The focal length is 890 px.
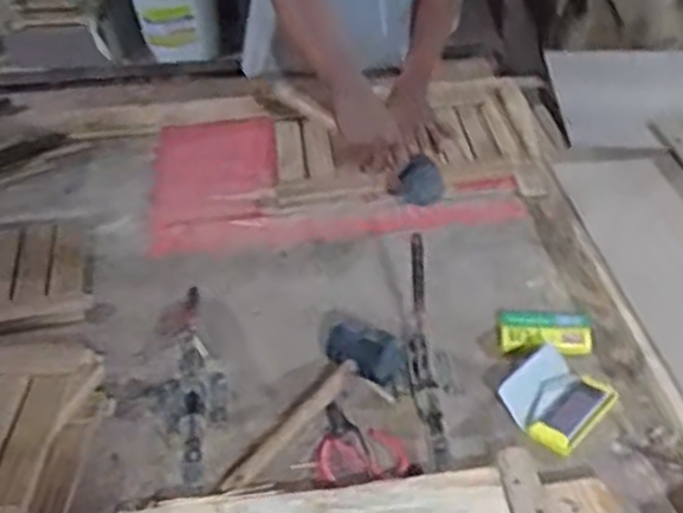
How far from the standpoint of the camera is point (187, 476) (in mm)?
1037

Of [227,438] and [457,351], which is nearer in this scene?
[227,438]

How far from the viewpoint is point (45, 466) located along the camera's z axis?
39.31 inches

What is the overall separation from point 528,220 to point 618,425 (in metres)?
0.418

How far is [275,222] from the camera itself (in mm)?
1437

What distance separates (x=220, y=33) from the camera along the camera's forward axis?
2.500 metres

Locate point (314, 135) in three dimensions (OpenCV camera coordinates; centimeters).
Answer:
(-4.6, -20.8, 155.1)

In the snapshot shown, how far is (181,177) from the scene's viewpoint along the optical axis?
1478 mm

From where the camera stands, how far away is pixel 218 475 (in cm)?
103.4

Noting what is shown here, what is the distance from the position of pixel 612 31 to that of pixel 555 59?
1.196 m

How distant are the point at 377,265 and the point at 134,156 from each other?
0.509 m

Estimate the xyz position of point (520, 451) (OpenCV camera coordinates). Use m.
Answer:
(0.208, 0.227, 1.029)

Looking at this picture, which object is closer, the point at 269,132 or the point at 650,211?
the point at 650,211

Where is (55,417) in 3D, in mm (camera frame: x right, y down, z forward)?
(-328, 185, 1046)

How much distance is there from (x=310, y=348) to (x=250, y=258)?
20.1 centimetres

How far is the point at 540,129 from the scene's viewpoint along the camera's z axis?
5.464ft

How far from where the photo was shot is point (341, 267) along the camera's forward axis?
1340 mm

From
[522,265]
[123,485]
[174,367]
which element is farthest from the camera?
[522,265]

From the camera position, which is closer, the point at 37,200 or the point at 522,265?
the point at 522,265

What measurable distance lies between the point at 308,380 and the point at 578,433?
1.116ft

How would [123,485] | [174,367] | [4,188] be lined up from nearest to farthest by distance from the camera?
[123,485] → [174,367] → [4,188]

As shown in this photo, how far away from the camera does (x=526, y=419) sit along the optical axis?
1078 mm

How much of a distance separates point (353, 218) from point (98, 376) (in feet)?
1.554
